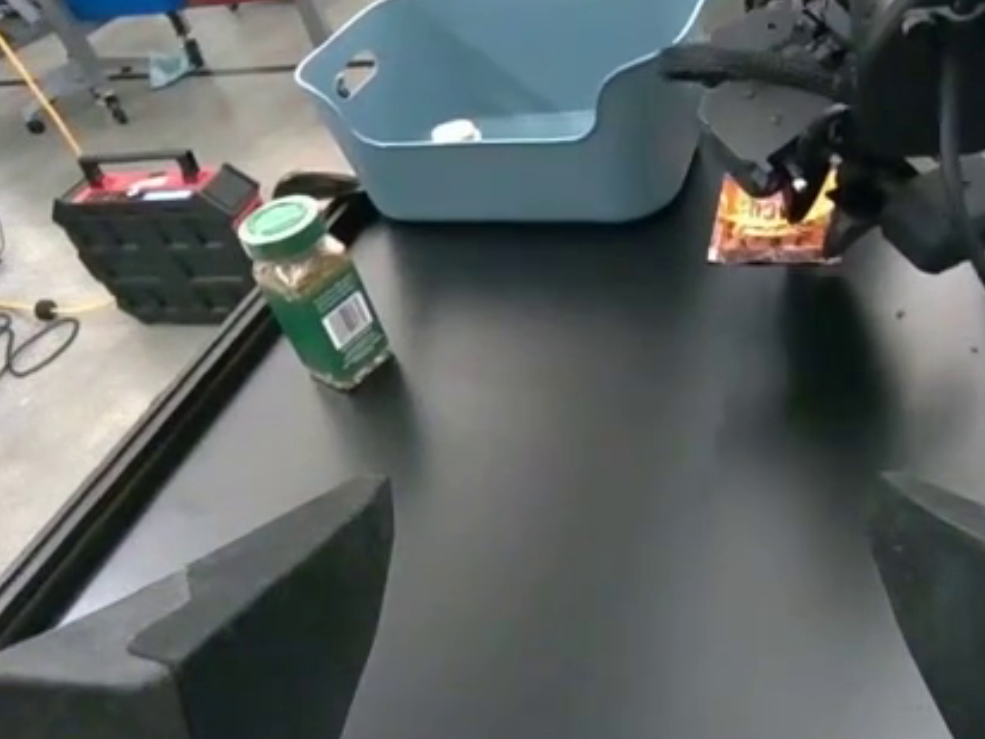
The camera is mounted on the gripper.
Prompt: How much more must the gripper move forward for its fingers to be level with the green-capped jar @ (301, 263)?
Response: Approx. 30.6 centimetres.

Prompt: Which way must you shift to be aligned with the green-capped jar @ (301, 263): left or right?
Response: Left.

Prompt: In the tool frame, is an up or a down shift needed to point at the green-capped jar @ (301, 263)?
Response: Down.

